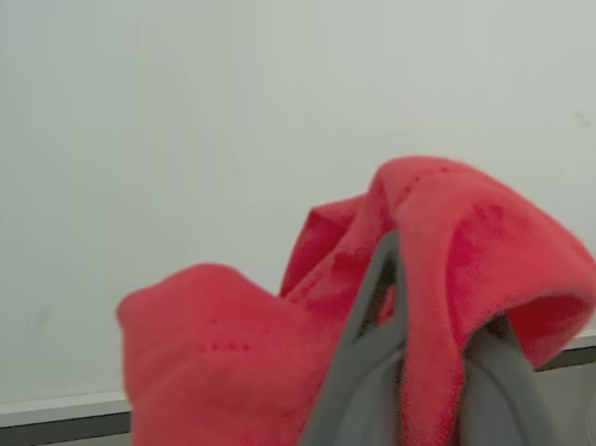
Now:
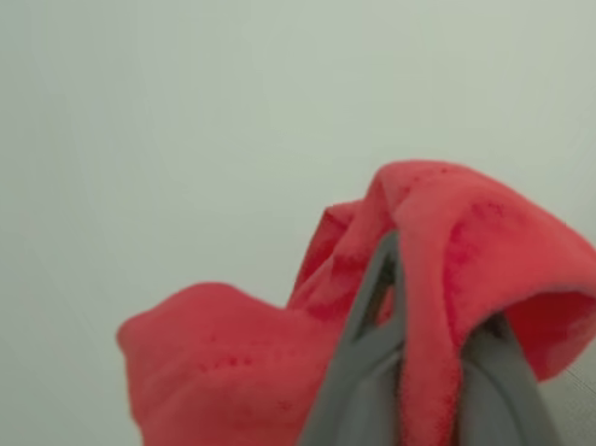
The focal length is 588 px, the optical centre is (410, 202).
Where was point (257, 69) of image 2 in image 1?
out of view
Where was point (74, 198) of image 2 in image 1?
[223, 64]
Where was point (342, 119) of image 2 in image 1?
[500, 26]
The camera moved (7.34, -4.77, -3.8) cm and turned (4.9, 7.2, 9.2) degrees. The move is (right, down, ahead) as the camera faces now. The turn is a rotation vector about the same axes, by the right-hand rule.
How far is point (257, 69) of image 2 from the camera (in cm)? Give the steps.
Match in image 1: out of view, so can't triangulate
Depth ≈ 65.0 cm
